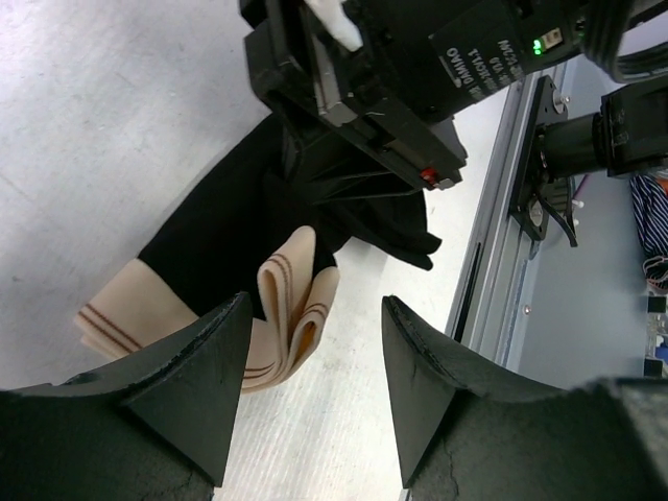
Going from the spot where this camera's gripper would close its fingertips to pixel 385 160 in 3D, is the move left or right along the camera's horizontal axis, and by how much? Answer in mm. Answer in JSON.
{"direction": "right", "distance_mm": 26}

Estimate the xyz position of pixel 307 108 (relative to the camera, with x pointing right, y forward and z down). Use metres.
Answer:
(-0.007, 0.126, -0.045)

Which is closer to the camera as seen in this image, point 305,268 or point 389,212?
point 305,268

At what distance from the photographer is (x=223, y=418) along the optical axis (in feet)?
0.369

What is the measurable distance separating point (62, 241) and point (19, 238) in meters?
0.014

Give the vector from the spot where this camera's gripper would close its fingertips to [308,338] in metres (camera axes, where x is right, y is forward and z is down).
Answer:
(-0.004, 0.001, 0.013)

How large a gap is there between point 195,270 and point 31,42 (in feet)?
0.375

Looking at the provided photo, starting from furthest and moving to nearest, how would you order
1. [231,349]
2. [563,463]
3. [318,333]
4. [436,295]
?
[436,295], [318,333], [231,349], [563,463]

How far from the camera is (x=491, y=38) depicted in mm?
116

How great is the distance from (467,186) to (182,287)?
0.274 m

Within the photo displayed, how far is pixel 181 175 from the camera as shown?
7.99 inches

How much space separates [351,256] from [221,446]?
0.175 meters

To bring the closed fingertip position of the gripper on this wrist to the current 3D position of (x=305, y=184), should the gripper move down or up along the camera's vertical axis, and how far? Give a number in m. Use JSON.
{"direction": "up", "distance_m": 0.051}

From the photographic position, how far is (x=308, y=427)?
24.3 centimetres

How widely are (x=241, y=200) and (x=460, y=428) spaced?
16.5 centimetres

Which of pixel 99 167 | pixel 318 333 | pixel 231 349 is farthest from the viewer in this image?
pixel 99 167

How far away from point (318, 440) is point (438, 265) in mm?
166

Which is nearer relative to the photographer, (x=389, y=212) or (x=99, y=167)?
(x=99, y=167)

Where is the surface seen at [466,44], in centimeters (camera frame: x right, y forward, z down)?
(3.9, 11.8, -6.1)

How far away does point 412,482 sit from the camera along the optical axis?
9.5cm

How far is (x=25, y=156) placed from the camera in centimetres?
16.3

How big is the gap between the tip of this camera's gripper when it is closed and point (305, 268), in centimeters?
1.3

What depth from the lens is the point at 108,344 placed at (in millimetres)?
167

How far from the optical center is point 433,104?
0.136m

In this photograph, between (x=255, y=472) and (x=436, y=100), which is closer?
(x=436, y=100)

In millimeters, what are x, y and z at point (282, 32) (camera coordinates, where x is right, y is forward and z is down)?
(-14, 112, -61)

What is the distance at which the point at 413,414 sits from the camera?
0.310ft
